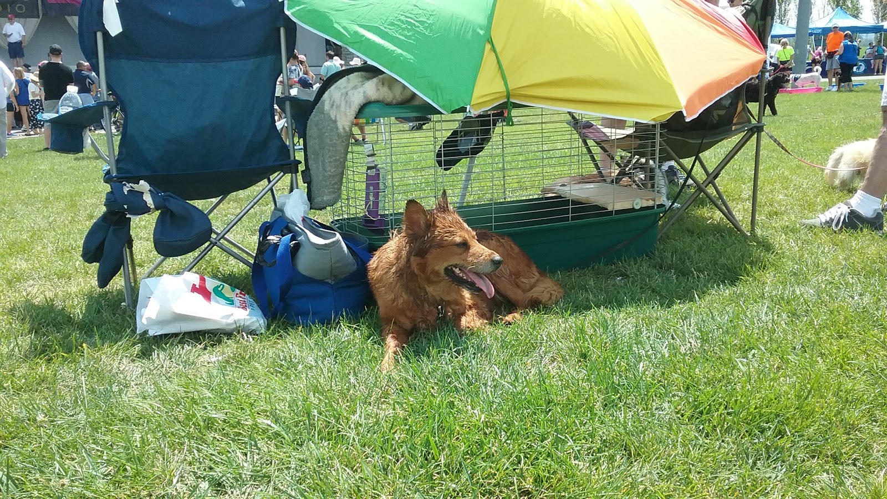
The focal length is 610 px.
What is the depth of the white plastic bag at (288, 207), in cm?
319.3
